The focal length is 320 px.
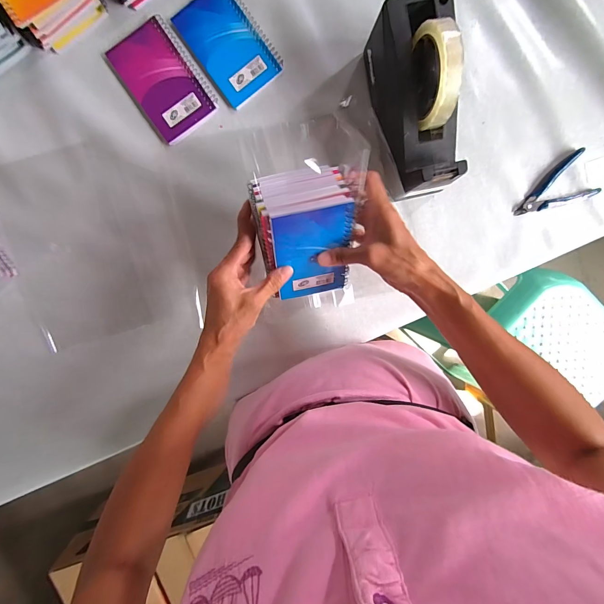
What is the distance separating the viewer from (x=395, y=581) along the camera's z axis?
150 mm

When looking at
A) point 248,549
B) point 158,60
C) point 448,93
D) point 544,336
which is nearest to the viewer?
point 248,549

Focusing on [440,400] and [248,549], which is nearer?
[248,549]

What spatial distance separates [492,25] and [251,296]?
0.503 m

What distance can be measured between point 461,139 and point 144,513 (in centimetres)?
58.2

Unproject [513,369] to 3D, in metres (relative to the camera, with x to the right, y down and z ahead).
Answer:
(0.197, 0.063, 0.307)

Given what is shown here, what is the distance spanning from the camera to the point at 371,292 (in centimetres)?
47.9

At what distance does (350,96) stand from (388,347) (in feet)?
1.153

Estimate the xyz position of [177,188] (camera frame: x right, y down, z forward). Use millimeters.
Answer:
(-170, -156, 441)

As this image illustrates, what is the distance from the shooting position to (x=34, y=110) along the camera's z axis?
413 mm

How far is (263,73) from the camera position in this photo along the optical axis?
429 mm

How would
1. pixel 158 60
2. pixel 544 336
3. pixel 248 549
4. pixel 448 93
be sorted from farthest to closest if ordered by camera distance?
pixel 544 336, pixel 158 60, pixel 448 93, pixel 248 549

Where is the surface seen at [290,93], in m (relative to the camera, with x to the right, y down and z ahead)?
(-0.016, -0.280, 0.435)

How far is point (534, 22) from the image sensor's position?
1.467 feet

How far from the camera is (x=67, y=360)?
1.529ft

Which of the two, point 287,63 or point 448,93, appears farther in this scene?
point 287,63

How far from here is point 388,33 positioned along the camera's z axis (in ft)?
1.182

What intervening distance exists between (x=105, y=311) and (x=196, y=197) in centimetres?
20.4

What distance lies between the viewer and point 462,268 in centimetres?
48.4

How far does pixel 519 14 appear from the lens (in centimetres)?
44.6

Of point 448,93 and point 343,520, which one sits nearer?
point 343,520

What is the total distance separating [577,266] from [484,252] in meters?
1.291

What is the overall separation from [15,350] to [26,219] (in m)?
0.189
